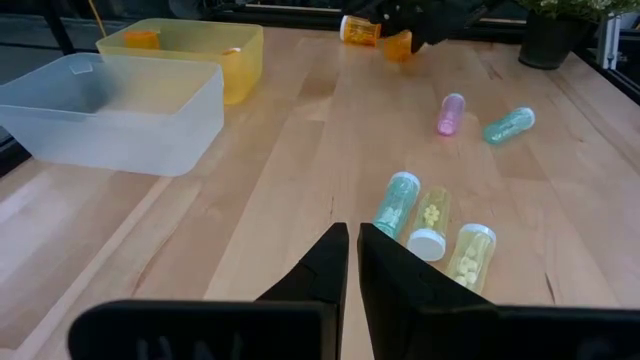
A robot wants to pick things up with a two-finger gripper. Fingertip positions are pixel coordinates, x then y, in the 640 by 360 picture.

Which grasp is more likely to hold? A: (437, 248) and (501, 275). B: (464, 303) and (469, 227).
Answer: B

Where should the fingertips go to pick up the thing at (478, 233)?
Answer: [[461, 312], [470, 221]]

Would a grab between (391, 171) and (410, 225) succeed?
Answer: No

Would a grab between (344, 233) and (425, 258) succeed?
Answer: No

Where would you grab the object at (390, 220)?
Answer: [[378, 191], [422, 210]]

